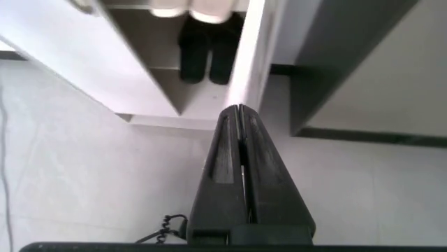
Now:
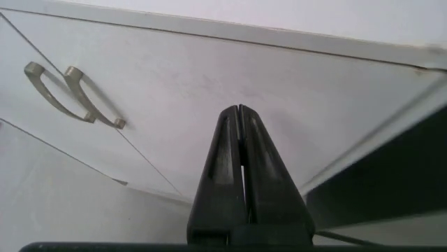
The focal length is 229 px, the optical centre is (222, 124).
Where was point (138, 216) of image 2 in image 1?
[145, 146]
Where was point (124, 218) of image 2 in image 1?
[133, 149]
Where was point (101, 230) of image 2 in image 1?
[116, 161]
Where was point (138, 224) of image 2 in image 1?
[147, 152]
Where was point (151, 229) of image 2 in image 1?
[158, 155]
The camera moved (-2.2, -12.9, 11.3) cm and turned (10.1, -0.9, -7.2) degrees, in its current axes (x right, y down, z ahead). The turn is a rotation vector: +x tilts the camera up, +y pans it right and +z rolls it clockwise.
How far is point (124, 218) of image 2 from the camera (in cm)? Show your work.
Match in image 1: (133, 149)
Lens distortion: small
Without the rotation = (133, 149) rotated by (-10.1, 0.9, 7.2) degrees = (129, 179)
Parallax in y = 179 - 218 = -39 px
Pixels from centre = 179 - 124 = 55 px
Depth = (focal length * move down - pixels from centre * move ahead) / parallax = (229 * (-12.9) - 55 * 11.3) / (-39) = (-2954.1 - 621.5) / (-39) = -3575.6 / (-39) = 91.7 cm
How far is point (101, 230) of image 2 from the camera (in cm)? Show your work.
Match in image 1: (116, 161)
Lens distortion: small
Without the rotation = (116, 161) rotated by (-10.1, 0.9, 7.2) degrees = (110, 189)
Parallax in y = 189 - 230 = -41 px
Pixels from centre = 189 - 124 = 65 px
Depth = (focal length * move down - pixels from centre * move ahead) / parallax = (229 * (-12.9) - 65 * 11.3) / (-41) = (-2954.1 - 734.5) / (-41) = -3688.6 / (-41) = 90.0 cm
